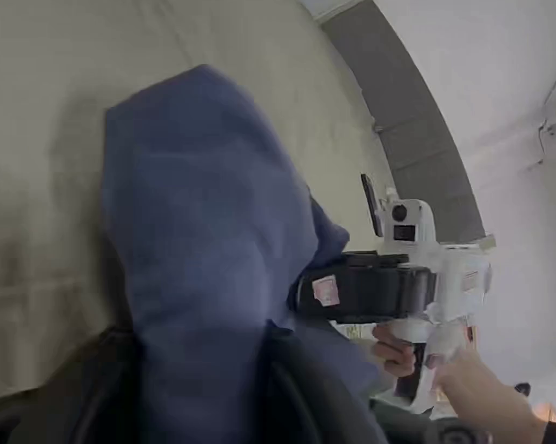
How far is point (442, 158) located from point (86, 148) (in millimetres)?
1175

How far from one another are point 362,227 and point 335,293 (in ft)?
1.17

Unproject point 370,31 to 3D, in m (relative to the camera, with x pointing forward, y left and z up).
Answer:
(1.164, -0.457, 0.813)

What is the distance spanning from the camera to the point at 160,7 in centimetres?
18.7

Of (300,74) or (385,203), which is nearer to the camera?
(300,74)

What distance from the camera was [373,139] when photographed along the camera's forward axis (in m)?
1.01

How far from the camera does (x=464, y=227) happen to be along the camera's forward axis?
993mm

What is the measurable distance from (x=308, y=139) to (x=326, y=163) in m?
0.06

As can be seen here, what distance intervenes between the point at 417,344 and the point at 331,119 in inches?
17.95

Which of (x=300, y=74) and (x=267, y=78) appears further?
(x=300, y=74)

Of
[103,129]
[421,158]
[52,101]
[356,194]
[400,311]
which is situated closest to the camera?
[52,101]

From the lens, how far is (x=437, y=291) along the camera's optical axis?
0.799 feet

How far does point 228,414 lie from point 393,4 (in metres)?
1.86

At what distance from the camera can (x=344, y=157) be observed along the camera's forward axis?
1.922ft

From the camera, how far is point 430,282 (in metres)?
0.23

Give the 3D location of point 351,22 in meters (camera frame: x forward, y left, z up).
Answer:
(1.201, -0.386, 0.888)

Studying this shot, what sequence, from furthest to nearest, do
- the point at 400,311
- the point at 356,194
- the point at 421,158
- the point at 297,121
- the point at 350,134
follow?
the point at 421,158
the point at 350,134
the point at 356,194
the point at 297,121
the point at 400,311

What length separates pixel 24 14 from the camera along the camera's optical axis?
8.5cm

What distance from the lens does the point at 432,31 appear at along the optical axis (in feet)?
5.29

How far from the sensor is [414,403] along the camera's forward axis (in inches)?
10.90

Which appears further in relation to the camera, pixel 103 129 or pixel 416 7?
pixel 416 7

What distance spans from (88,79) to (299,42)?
0.61m

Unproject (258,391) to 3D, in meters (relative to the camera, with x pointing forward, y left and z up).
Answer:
(0.089, 0.004, -0.054)
